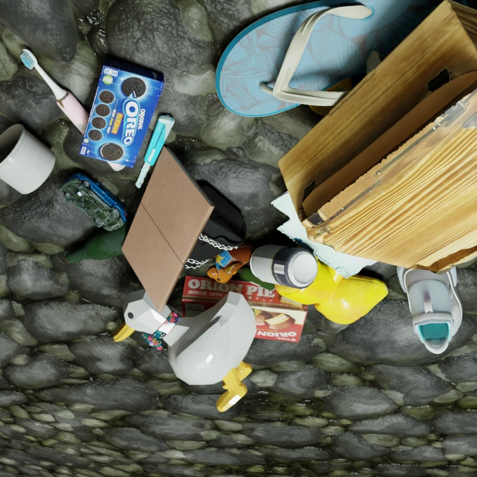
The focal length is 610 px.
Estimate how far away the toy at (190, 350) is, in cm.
110.1
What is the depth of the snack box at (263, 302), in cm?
118.0
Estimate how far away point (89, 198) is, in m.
0.965
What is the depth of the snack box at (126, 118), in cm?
82.6
